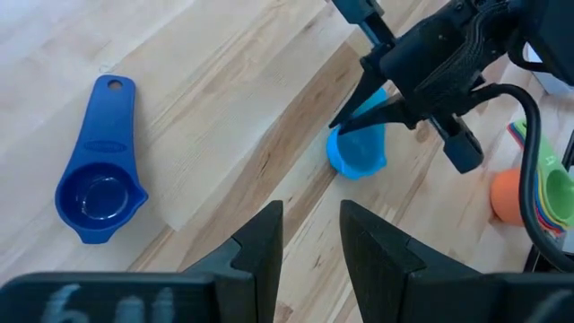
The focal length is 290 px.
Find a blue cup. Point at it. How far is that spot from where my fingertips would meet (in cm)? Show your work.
Where the fingertips would meet: at (315, 214), depth ≈ 11.0 cm
Blue cup: at (97, 175), depth ≈ 22.2 cm
Ahead = object depth - fingertip depth = 22.2 - 11.0 = 11.2 cm
Right of the fingertips ≈ -15.8 cm
Down from the fingertips ≈ -1.0 cm
Straight-line distance = sqrt(ahead^2 + right^2 + down^2) = sqrt(11.2^2 + (-15.8)^2 + (-1.0)^2) = 19.4 cm
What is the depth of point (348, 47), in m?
0.345
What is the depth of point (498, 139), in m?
0.427
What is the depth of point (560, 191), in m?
0.354
